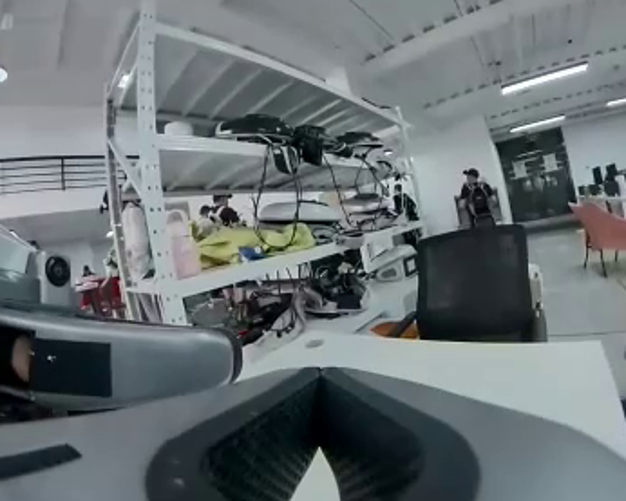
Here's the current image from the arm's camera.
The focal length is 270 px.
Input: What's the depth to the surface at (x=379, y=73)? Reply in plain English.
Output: The depth is 270.6 cm.
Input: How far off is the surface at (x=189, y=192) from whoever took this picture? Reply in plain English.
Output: 133.5 cm, roughly.
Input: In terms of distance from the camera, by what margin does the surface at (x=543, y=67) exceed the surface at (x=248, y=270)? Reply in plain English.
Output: It's 187.2 cm deeper.
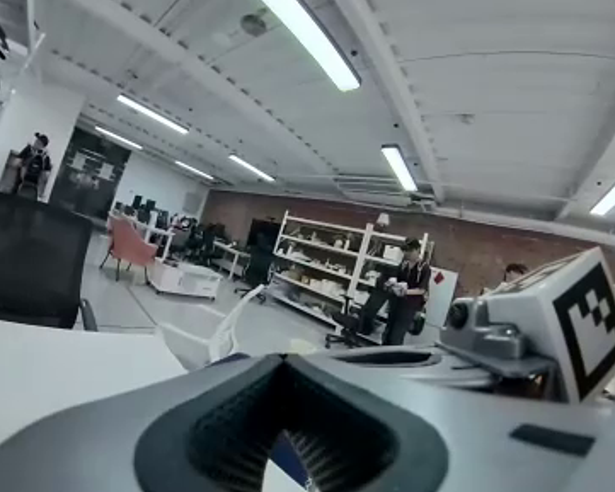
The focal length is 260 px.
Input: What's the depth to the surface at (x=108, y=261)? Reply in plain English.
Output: The depth is 351.1 cm.
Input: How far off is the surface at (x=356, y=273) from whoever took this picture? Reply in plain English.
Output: 436.3 cm, roughly.
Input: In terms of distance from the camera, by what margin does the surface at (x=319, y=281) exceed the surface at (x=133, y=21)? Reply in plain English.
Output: It's 308.7 cm deeper.
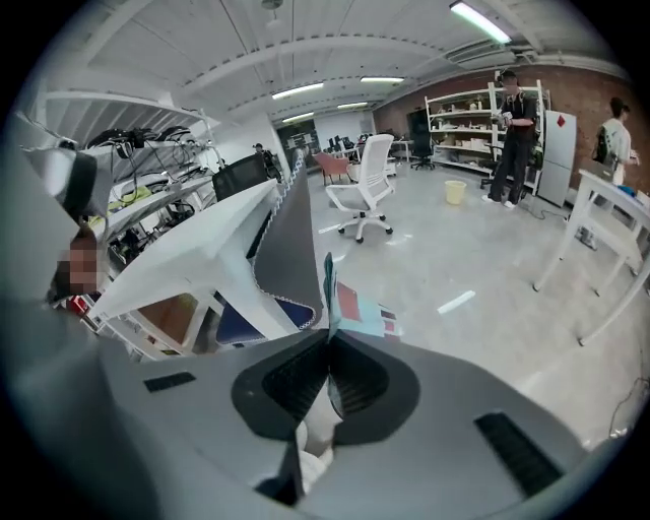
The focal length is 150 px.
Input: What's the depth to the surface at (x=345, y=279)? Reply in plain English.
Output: The depth is 106.7 cm.
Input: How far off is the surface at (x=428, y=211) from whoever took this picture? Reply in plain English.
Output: 155.0 cm, roughly.
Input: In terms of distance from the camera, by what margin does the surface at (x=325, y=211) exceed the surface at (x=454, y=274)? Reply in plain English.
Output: It's 142.1 cm deeper.
